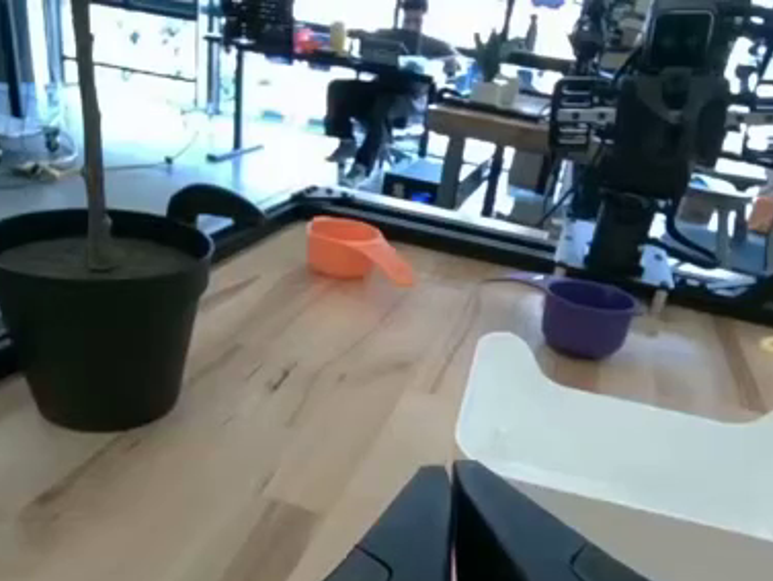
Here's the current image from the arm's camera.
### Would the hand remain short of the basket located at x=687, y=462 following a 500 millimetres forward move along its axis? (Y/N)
N.

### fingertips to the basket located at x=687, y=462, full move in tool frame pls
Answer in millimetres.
Right: 171 millimetres, down: 130 millimetres and forward: 261 millimetres.

